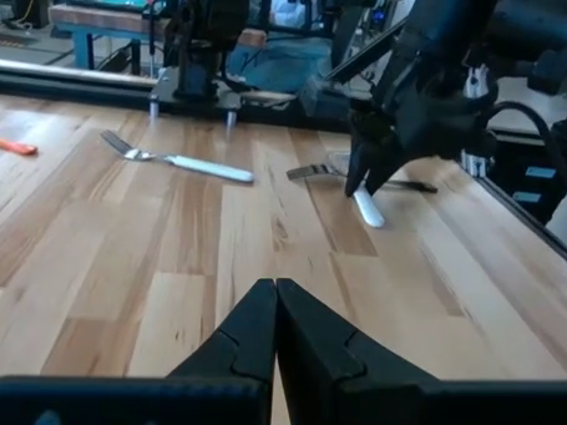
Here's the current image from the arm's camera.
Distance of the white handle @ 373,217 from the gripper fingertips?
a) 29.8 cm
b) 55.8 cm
a

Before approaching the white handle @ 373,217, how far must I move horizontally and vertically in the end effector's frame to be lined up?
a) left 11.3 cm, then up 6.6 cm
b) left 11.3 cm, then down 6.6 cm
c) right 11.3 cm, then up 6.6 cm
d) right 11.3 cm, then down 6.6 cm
d

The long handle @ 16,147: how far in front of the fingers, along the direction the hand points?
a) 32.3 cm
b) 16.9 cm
a

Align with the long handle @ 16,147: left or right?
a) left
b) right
a

